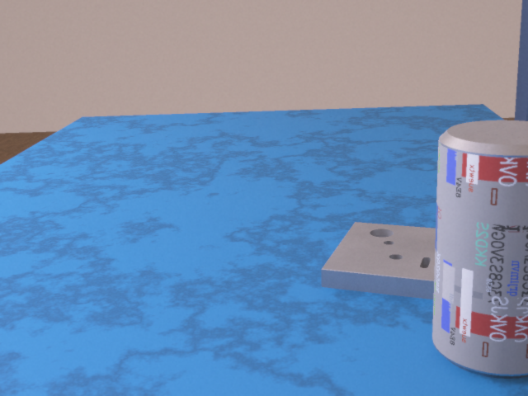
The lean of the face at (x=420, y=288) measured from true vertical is 0°.
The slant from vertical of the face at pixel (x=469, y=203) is 0°.
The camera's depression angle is 17°.
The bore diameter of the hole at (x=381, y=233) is 2 centimetres.
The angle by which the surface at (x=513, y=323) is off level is 90°.
